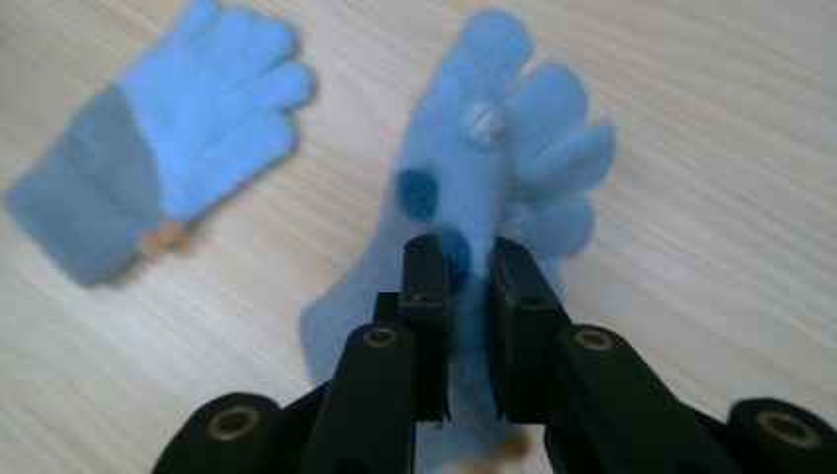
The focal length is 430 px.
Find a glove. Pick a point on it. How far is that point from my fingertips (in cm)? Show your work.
Where the fingertips would meet: pixel (451, 261), depth ≈ 11.2 cm
Glove: pixel (184, 127), depth ≈ 18.1 cm
Ahead = object depth − fingertip depth = 18.1 − 11.2 = 6.9 cm
Right of the fingertips ≈ -10.8 cm
Down from the fingertips ≈ -5.3 cm
Distance = √(ahead² + right² + down²) = √(6.9² + (-10.8)² + (-5.3)²) = 13.9 cm
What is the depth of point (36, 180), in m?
0.171
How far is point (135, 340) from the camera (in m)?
0.177
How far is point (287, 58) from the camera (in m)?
0.195
